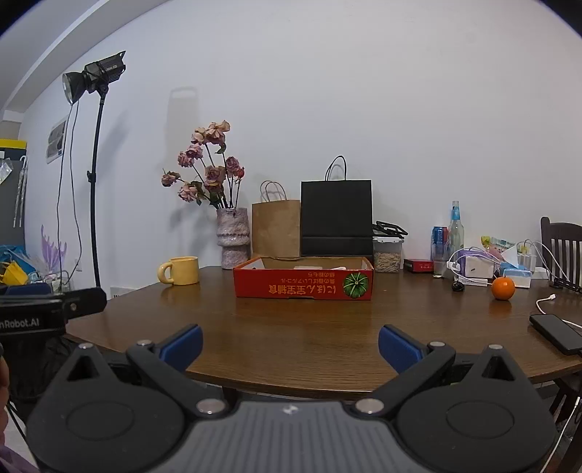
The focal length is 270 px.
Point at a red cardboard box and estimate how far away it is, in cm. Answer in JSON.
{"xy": [273, 278], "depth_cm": 62.5}
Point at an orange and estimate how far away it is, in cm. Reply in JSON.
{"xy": [502, 288], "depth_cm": 50.6}
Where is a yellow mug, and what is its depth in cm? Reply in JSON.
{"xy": [184, 266], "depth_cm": 78.0}
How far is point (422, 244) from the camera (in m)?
0.972
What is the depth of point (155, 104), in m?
1.155
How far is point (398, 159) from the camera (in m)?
0.942
